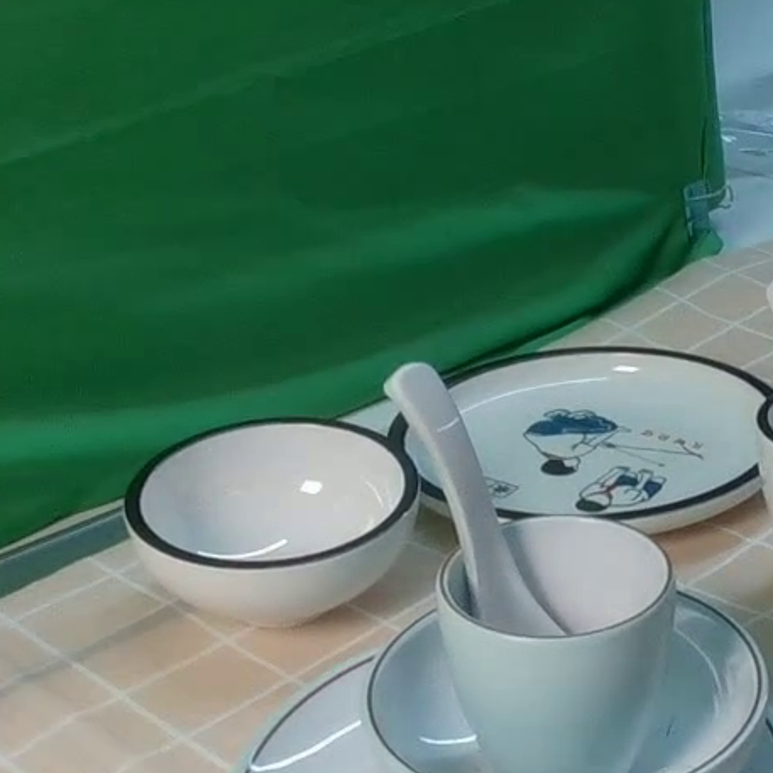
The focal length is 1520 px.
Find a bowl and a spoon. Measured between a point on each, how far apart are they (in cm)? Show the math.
Bowl: pixel (269, 508), depth ≈ 63.3 cm
Spoon: pixel (509, 609), depth ≈ 48.0 cm
Difference across the image ≈ 11.2 cm
Depth difference = 63.3 - 48.0 = 15.3 cm
Total distance = √(difference across the image² + depth difference²) = √(11.2² + 15.3²) = 19.0 cm
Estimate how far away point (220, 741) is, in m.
0.541
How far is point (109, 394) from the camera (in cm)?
70.2
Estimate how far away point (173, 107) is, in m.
0.691
